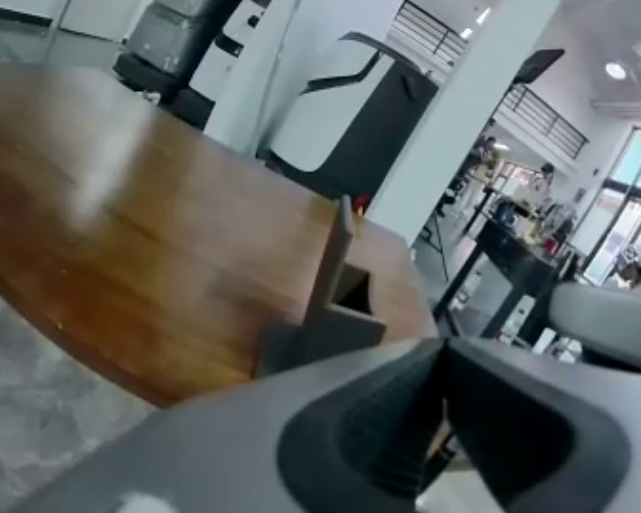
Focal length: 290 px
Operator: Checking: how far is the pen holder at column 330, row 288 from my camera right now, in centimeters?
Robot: 20.8 centimeters or so.
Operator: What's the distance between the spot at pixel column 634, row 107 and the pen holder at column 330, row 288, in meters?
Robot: roughly 8.321 meters
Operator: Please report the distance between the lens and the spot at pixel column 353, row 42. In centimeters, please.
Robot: Maybe 126.5 centimeters.
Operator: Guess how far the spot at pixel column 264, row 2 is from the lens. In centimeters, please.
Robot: Roughly 155.7 centimeters.
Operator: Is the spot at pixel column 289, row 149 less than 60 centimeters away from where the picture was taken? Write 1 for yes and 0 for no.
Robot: 0
